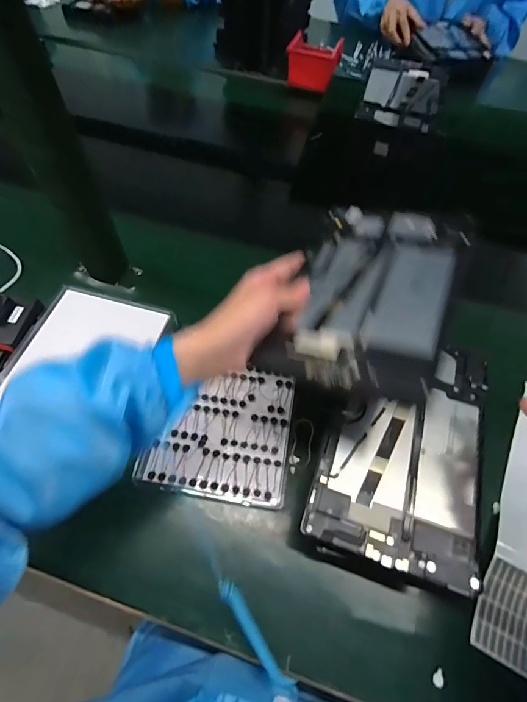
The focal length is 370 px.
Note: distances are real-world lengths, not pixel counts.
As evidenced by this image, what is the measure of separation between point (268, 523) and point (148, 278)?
689mm

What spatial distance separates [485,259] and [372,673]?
0.848 meters

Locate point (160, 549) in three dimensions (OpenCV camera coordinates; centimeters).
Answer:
(-10.7, 20.6, 38.4)

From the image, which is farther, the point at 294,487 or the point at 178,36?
the point at 178,36

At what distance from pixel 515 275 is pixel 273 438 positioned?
0.704 meters

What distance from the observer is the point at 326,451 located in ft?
1.183

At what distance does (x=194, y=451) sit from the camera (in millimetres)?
429

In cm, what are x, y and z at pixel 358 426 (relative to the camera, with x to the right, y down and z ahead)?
(9.7, 7.7, 37.8)

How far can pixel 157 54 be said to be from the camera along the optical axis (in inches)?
46.56

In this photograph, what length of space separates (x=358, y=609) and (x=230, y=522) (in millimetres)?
150

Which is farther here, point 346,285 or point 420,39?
point 420,39

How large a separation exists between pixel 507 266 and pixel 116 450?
0.884 meters

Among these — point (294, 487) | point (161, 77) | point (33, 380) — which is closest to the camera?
point (33, 380)

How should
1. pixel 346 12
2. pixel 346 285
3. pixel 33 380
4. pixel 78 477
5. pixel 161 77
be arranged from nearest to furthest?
pixel 33 380, pixel 78 477, pixel 346 285, pixel 346 12, pixel 161 77

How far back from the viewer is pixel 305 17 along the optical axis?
1036 mm

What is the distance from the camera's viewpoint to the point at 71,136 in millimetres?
416

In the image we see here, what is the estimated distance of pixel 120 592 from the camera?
0.363 metres

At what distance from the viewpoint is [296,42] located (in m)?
0.833

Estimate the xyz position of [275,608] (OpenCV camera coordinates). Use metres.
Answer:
(0.012, 0.250, 0.360)

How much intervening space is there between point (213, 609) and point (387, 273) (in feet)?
1.202

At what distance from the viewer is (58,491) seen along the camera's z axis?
11.35 inches

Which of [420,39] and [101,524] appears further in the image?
[420,39]

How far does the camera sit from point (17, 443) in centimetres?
25.9
